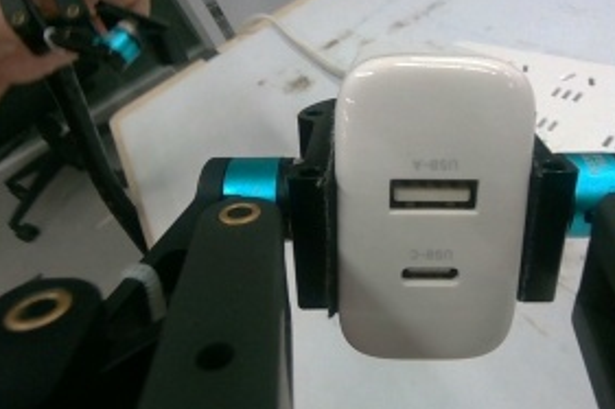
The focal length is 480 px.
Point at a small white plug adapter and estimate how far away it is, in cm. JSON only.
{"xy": [434, 112], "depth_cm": 8.2}
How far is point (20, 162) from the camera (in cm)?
245.5
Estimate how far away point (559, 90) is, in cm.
26.5
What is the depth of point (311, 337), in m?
0.241
